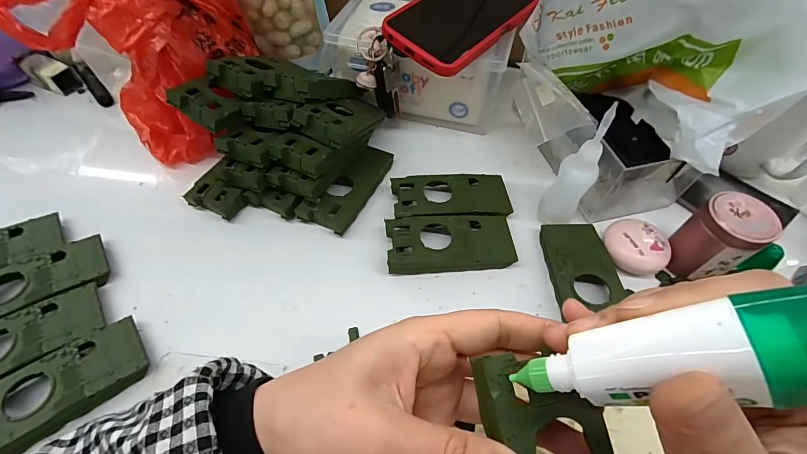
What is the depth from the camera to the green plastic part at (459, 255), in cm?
31.2
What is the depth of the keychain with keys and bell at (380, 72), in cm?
36.0
